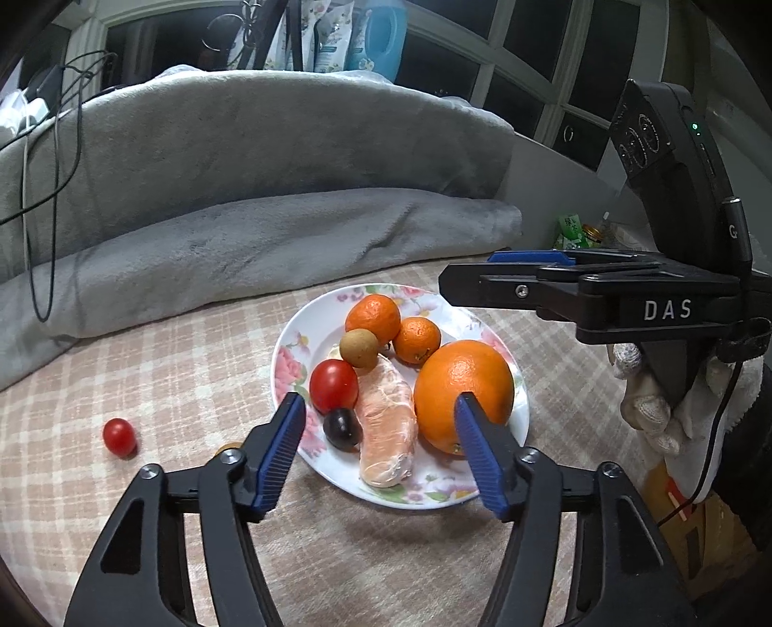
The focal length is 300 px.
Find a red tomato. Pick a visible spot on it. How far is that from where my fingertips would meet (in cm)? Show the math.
Where the fingertips would meet: pixel (380, 397), depth ~ 13.1 cm
Red tomato: pixel (333, 386), depth ~ 16.7 cm
Ahead = object depth - fingertip depth = 16.7 - 13.1 = 3.6 cm
Right of the fingertips ~ -2.7 cm
Down from the fingertips ~ 0.3 cm
Total distance = sqrt(ahead**2 + right**2 + down**2) = sqrt(3.6**2 + (-2.7)**2 + 0.3**2) = 4.5 cm
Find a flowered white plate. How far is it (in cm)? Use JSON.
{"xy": [440, 480], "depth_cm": 15.1}
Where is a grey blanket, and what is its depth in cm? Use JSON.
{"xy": [240, 249], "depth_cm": 23.3}
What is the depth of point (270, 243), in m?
0.254
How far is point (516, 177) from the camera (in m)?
0.435
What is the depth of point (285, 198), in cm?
25.7
